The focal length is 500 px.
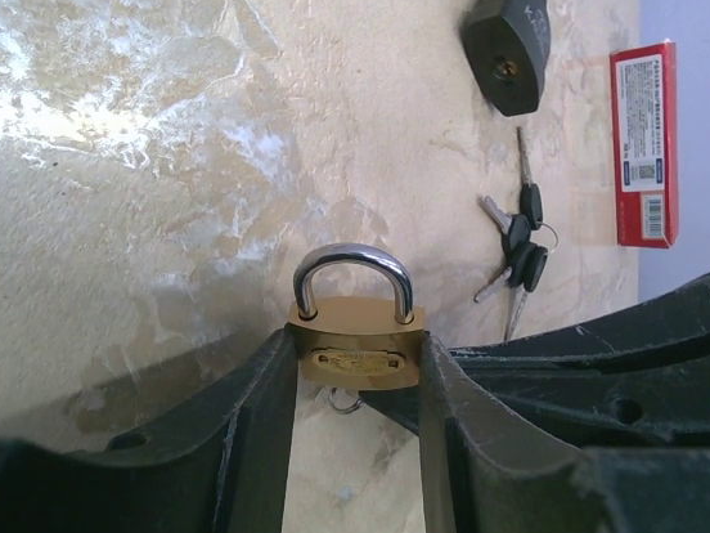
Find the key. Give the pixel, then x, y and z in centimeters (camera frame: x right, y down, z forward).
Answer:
[518, 249], at (9.6, -1.0, 28.7)

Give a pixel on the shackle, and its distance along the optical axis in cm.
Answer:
(351,256), 12.0 cm

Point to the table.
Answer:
(120, 148)

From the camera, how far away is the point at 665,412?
14.1 centimetres

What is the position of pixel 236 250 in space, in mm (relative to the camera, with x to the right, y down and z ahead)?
(-35, -5, 150)

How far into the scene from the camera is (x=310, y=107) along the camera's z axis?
0.169 metres

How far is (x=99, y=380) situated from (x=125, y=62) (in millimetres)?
77

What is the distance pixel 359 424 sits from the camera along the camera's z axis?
0.199 metres

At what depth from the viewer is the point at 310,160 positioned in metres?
0.171

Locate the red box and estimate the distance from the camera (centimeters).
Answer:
(643, 147), 44.7 centimeters

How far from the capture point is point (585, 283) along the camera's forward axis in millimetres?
418

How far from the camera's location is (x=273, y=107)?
0.158 m

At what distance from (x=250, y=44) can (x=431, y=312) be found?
138 mm

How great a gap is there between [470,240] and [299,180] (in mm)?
120

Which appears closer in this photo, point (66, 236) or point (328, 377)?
point (66, 236)

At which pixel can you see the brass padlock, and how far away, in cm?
(351, 326), 13.6 cm

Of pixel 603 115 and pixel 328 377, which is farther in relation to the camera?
pixel 603 115

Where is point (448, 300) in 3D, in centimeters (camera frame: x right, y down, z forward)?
(4.6, 1.7, 24.5)

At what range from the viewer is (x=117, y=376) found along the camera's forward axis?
127mm

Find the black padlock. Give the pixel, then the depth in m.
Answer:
[509,35], 0.225 m

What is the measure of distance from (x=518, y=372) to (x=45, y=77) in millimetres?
149

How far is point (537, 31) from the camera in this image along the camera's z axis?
0.242m

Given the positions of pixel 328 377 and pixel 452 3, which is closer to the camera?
pixel 328 377
